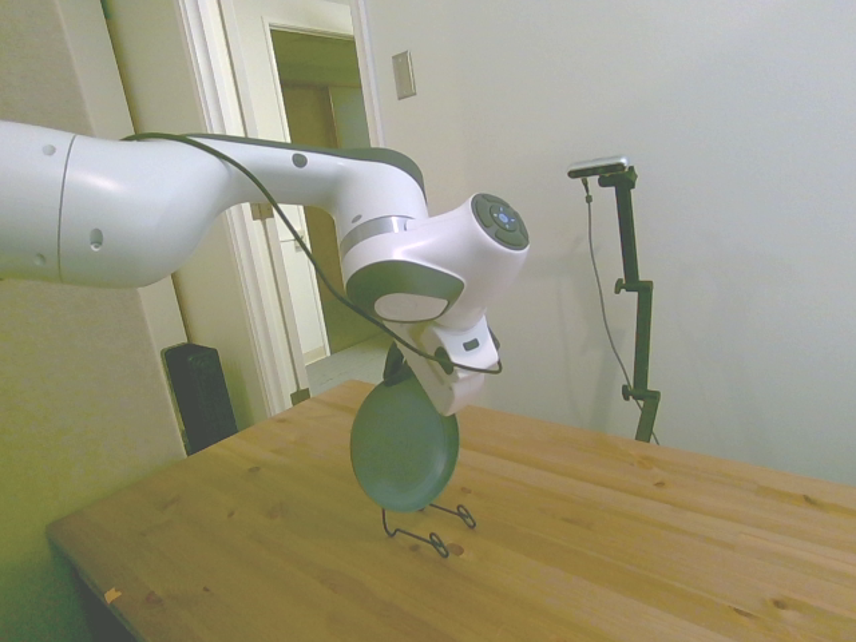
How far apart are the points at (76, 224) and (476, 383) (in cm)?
41.1
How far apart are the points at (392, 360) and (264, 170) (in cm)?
32.1
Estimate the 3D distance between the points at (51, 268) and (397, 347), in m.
0.40
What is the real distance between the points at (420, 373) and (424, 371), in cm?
1.1
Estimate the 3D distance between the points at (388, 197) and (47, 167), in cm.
25.8
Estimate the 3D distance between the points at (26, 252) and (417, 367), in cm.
40.8
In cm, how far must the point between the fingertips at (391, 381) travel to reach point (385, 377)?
1.8
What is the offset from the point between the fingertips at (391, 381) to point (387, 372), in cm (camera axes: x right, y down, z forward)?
-0.4, -1.6, -2.3
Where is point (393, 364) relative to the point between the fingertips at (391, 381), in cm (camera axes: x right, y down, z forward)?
0.7, -2.9, -4.4
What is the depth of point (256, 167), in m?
0.46
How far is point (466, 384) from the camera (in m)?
0.59
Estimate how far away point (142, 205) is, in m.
0.36
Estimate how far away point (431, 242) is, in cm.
46.7
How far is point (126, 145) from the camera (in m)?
0.38
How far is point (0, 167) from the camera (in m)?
0.33
